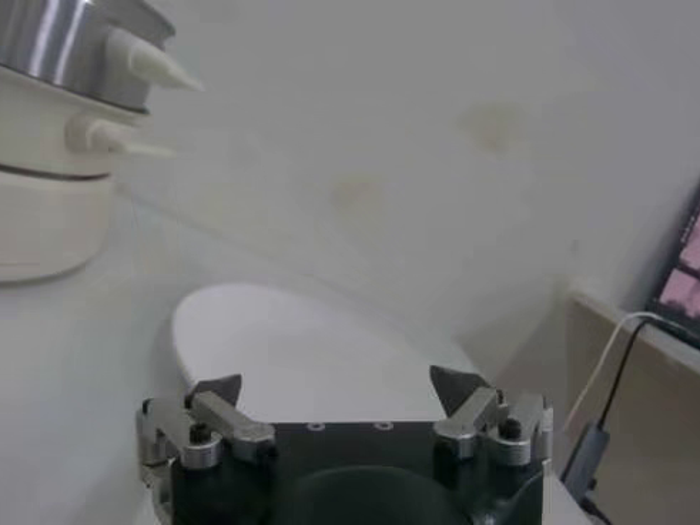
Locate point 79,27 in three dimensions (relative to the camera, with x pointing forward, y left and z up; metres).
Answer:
(0.279, 0.168, 0.145)

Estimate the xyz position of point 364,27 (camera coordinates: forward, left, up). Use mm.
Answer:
(668, -19, 330)

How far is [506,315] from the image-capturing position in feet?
2.576

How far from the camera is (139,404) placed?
28.2 cm

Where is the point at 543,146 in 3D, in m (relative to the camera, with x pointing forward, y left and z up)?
(0.731, -0.291, 0.175)

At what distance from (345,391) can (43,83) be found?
0.322 m

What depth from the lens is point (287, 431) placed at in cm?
16.1

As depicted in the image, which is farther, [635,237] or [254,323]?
[635,237]

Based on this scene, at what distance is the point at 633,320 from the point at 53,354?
2.216 ft

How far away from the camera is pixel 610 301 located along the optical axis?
797 mm

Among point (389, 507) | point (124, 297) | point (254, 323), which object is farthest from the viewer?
point (254, 323)

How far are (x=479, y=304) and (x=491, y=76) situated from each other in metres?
0.347

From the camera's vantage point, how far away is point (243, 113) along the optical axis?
2.216ft

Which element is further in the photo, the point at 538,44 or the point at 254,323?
the point at 538,44

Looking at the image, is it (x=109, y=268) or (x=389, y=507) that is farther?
(x=109, y=268)

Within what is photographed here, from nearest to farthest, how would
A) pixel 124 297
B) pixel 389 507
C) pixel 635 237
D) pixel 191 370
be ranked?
pixel 389 507
pixel 191 370
pixel 124 297
pixel 635 237

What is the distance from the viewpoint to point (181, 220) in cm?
69.4

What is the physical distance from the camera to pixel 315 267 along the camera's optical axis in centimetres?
73.4

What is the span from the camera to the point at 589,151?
29.16 inches

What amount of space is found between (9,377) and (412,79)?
0.617 meters

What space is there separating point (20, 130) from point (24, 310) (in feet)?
0.408

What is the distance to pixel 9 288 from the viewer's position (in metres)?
0.329

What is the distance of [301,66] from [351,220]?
0.764 ft
